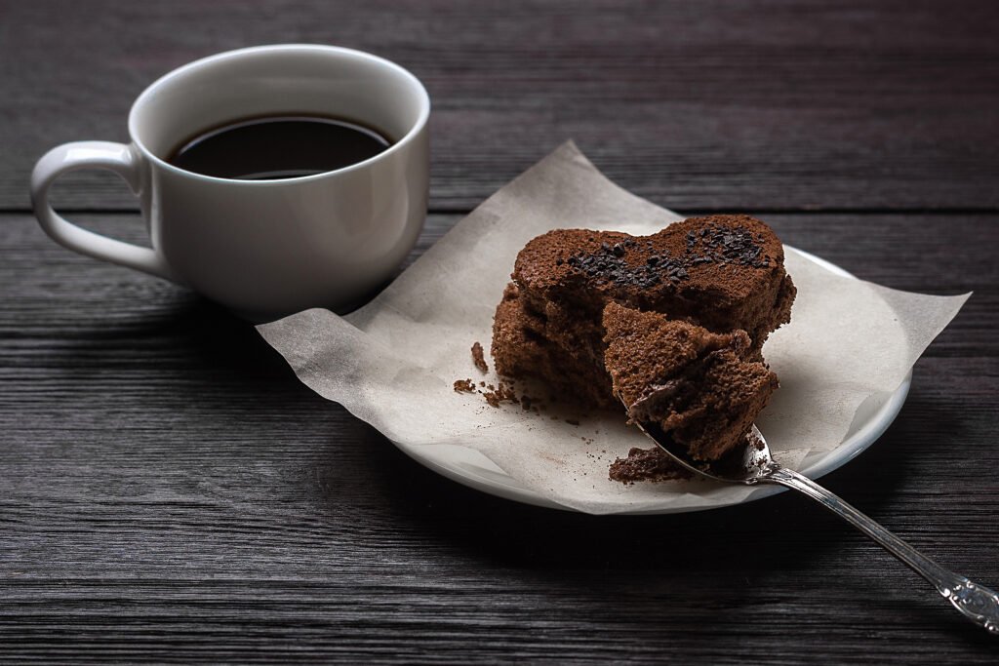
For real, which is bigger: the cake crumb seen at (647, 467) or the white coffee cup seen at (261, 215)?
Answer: the white coffee cup
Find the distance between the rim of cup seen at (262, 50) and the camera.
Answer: around 20.2in
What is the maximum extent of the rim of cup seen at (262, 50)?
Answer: around 3.5in
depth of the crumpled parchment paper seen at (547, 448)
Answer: around 17.1in
